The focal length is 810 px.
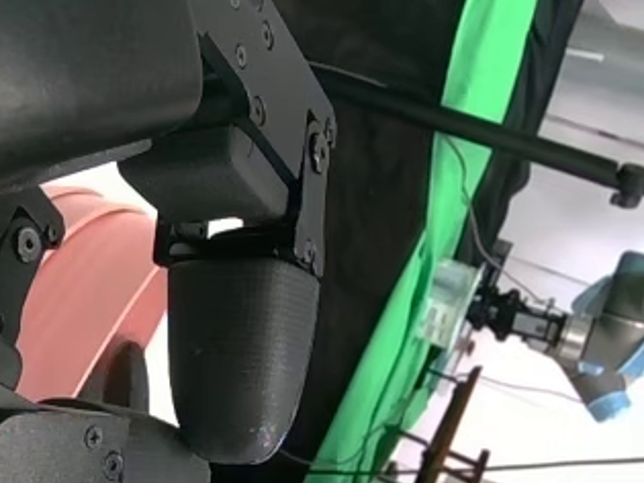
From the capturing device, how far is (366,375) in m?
0.952

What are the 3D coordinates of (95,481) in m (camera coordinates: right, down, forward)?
(-0.033, 0.035, 0.113)

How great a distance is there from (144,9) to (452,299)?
3.194 feet

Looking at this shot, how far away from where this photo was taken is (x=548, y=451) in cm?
212.8

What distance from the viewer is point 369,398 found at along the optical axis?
99.4 centimetres

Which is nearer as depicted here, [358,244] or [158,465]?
[158,465]

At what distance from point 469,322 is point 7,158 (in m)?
1.333

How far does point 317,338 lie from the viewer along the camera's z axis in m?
0.941

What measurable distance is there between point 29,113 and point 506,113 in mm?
985

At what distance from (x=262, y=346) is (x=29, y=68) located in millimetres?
71

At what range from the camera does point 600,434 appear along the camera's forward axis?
81.51 inches

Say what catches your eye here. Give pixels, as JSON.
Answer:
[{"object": "pink bowls", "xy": [101, 287]}]

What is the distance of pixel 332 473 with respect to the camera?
3.296ft

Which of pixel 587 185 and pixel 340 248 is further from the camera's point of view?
pixel 587 185

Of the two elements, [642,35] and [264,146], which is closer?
[264,146]

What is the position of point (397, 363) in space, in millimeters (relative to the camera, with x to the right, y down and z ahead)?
(94, 155, 1035)

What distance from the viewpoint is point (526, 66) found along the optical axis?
1059 millimetres

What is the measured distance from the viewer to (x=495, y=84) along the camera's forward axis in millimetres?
883
